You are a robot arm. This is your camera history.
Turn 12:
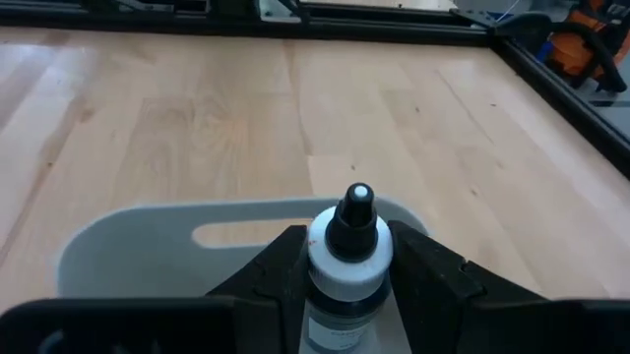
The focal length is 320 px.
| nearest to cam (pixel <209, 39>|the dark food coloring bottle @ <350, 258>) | the dark food coloring bottle @ <350, 258> |
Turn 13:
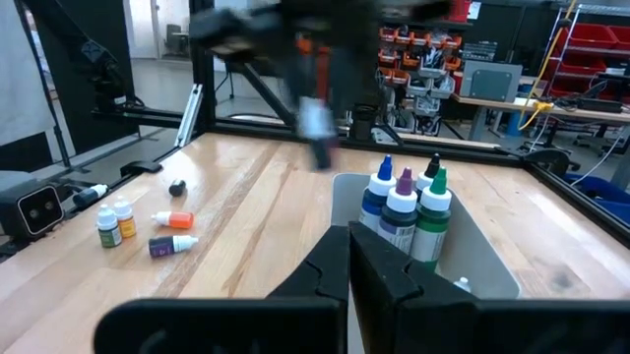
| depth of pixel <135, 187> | 0.471 meters |
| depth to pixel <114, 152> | 2.654 meters |
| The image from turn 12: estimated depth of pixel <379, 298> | 0.098 meters |
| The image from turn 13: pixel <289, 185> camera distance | 0.523 meters |
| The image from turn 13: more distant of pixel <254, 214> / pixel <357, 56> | pixel <254, 214> |
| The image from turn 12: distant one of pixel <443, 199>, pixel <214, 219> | pixel <443, 199> |
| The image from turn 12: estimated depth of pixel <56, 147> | 0.239 meters |
